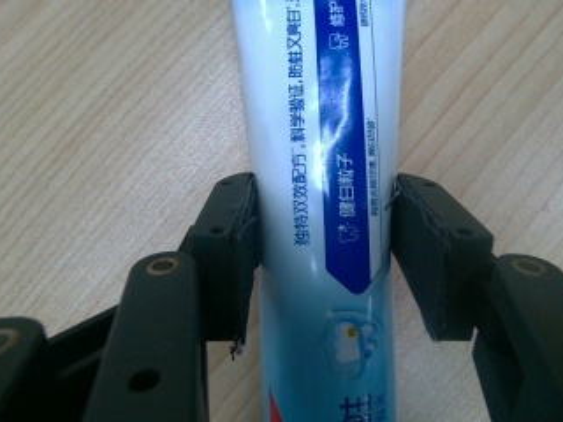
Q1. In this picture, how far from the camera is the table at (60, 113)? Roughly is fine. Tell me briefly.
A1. 12 centimetres or so.

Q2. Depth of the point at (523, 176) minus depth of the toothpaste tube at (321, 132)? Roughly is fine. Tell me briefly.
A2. By about 3 centimetres.

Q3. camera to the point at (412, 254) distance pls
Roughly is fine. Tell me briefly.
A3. Maybe 9 centimetres.

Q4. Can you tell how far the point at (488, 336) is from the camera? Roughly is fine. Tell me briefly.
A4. It's 7 centimetres away.

